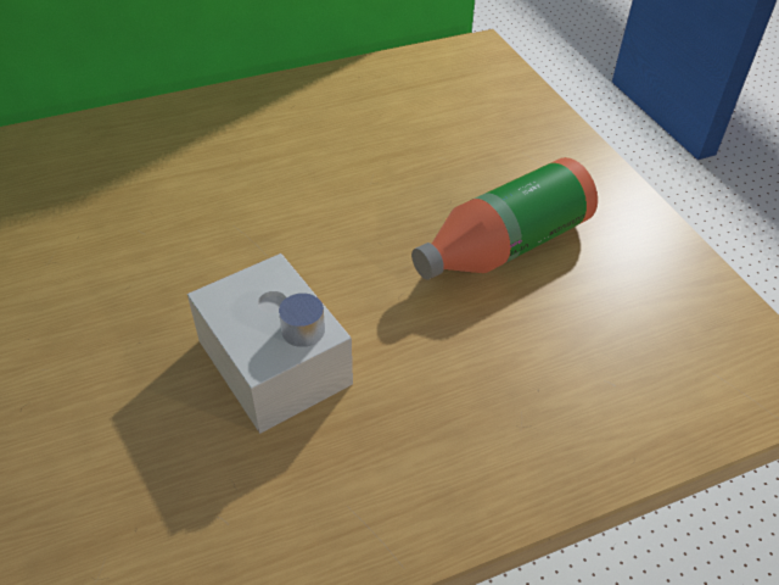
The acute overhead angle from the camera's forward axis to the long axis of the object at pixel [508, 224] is 54 degrees.
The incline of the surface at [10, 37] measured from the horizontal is 90 degrees.
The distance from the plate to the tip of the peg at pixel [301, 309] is 24mm.
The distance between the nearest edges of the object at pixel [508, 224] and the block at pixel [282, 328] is 106mm.
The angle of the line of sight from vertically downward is 43 degrees.
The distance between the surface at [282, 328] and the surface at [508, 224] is 227mm.
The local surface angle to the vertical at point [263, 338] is 90 degrees.
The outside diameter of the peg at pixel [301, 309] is 33mm.
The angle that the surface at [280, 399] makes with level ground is 90 degrees.
